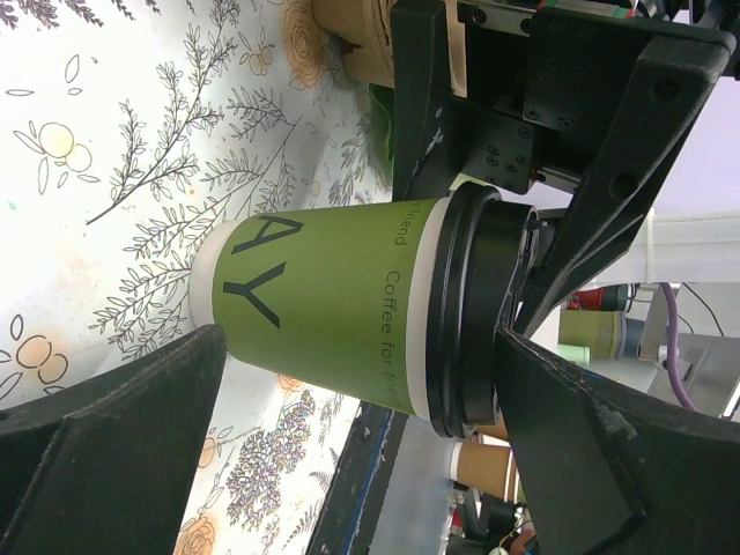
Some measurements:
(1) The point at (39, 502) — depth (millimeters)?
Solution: I'd say 65mm.
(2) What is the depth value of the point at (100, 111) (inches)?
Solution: Its depth is about 5.5in.
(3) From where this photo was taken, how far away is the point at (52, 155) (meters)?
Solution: Roughly 0.128m.
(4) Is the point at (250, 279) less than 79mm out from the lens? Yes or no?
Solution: no
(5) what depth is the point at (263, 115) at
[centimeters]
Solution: Somewhere near 21.5cm.
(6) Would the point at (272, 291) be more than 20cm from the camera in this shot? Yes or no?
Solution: no
